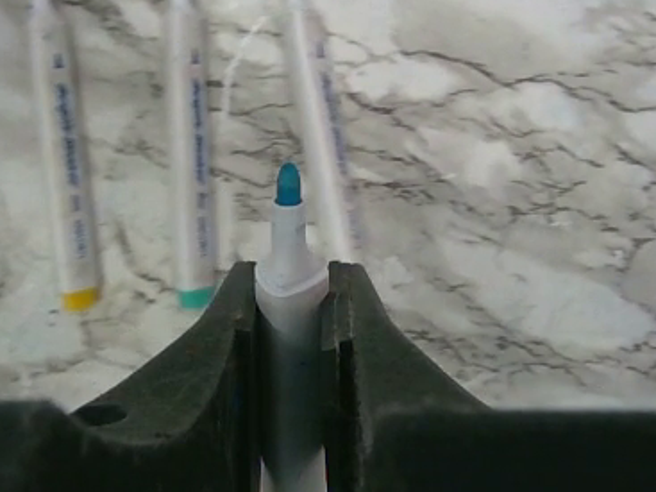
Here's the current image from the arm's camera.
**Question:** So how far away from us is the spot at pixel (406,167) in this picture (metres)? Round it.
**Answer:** 0.23 m

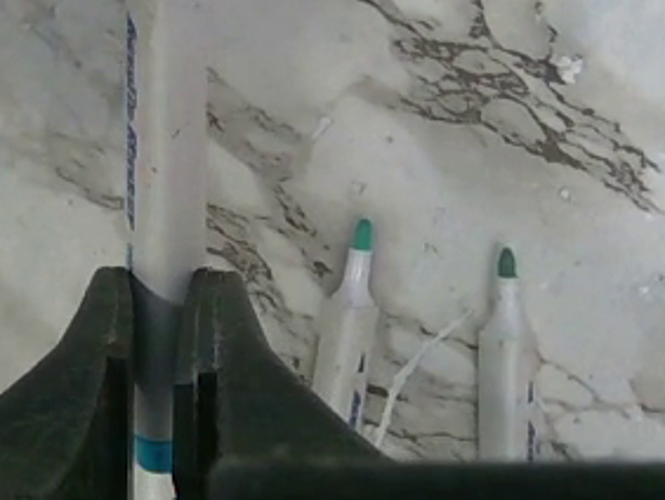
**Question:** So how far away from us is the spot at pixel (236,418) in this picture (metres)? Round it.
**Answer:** 0.09 m

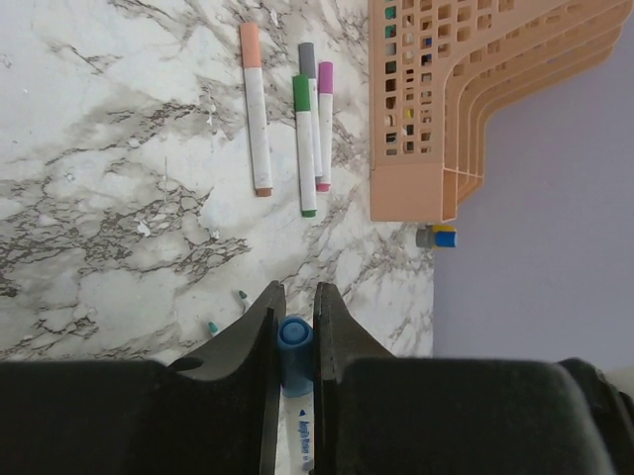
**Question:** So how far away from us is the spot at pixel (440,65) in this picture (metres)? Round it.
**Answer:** 0.43 m

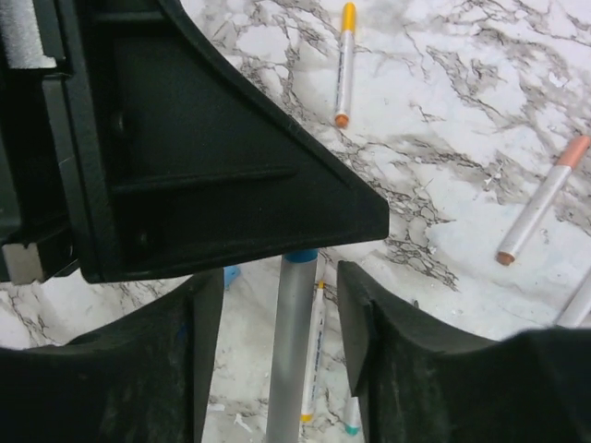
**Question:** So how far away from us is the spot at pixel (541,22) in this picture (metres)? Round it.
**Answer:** 0.32 m

